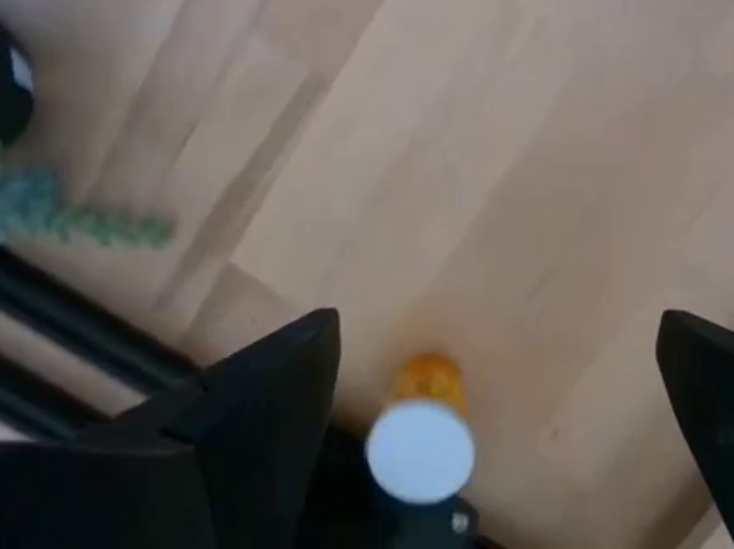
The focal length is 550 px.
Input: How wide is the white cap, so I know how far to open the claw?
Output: ~4.6 cm.
